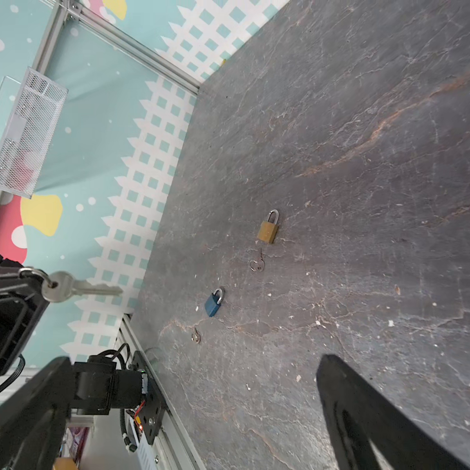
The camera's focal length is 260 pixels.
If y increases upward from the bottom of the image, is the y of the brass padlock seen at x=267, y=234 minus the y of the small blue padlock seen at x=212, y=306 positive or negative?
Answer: Positive.
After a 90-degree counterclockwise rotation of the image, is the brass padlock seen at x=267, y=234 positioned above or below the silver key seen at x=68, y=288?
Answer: Above.
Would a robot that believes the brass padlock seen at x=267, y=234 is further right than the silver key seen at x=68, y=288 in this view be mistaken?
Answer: No.
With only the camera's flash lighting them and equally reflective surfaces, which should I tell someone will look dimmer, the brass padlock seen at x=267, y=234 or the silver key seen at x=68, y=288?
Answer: The brass padlock.
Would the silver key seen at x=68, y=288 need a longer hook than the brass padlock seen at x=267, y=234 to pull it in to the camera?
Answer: No.
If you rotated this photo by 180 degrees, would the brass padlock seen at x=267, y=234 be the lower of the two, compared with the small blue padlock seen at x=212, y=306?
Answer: Yes.
